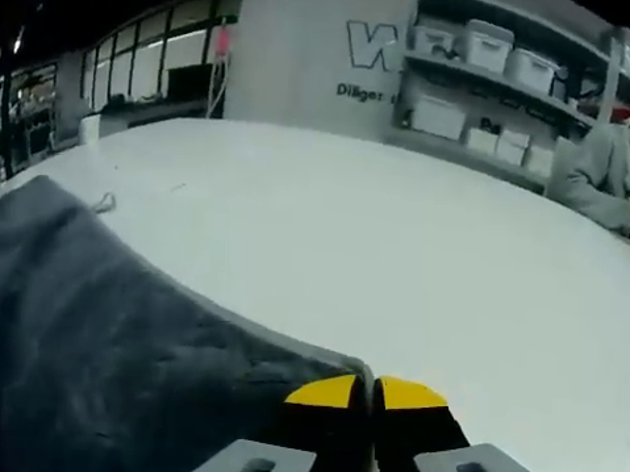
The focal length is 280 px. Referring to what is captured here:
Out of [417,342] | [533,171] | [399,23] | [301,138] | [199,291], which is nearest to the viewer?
[417,342]

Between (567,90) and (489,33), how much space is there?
111.4 cm

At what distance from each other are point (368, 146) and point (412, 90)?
5.860 feet

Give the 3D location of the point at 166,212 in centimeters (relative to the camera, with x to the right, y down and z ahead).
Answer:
(-16.3, -2.7, 27.2)

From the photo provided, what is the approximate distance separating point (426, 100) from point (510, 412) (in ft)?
6.69

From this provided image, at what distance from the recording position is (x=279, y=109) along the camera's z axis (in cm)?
242.1

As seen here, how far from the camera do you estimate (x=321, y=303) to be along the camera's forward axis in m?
0.18

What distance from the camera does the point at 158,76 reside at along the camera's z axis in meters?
3.33

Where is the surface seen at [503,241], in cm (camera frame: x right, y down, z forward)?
(24.0, 0.4, 29.9)

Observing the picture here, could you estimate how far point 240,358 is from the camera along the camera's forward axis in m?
0.12

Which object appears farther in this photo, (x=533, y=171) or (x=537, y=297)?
(x=533, y=171)

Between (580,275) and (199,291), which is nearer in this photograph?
(199,291)

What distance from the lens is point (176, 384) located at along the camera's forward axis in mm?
107

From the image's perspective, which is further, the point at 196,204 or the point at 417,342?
the point at 196,204

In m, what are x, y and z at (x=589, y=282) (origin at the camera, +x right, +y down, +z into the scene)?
(0.363, 0.058, 0.230)

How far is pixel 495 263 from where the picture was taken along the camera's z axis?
247 millimetres

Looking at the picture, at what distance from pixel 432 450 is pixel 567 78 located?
9.370ft

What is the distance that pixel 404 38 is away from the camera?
72.67 inches

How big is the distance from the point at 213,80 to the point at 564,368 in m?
2.95

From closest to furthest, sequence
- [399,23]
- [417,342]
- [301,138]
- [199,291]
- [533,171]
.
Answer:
[417,342], [199,291], [301,138], [533,171], [399,23]

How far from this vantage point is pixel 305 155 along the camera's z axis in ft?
1.72

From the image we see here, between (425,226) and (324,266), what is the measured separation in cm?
15.2

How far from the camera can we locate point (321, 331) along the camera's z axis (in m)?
0.16
